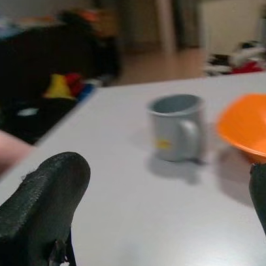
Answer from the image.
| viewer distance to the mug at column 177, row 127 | 14.2 in |
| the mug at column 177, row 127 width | 2.7 in |
